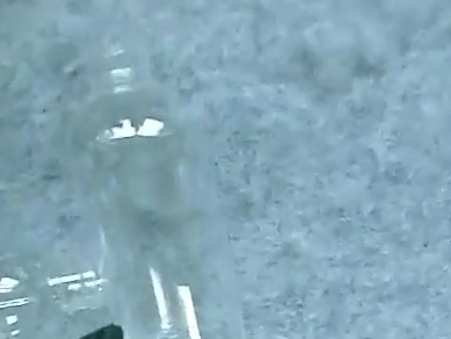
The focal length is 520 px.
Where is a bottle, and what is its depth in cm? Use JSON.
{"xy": [145, 171], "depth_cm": 17.7}
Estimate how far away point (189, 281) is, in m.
0.189
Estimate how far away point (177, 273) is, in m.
0.188
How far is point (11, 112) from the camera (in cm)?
17.2
